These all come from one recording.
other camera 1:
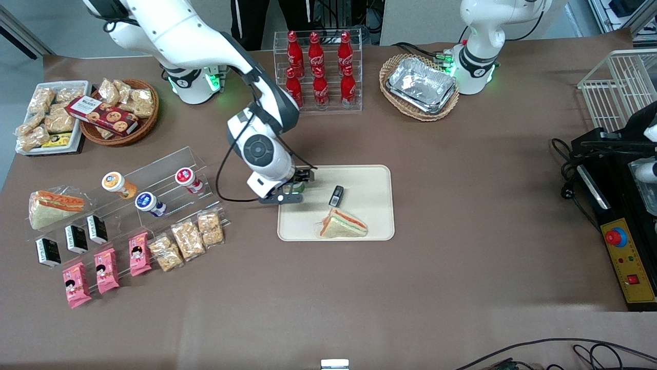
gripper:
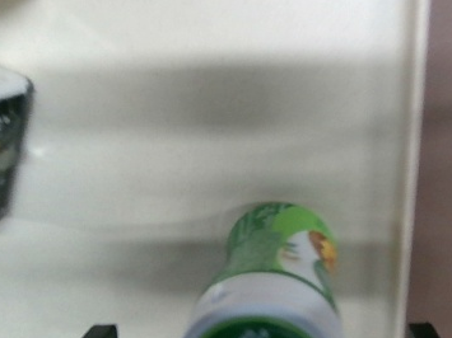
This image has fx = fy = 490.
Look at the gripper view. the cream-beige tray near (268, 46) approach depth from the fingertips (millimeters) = 64
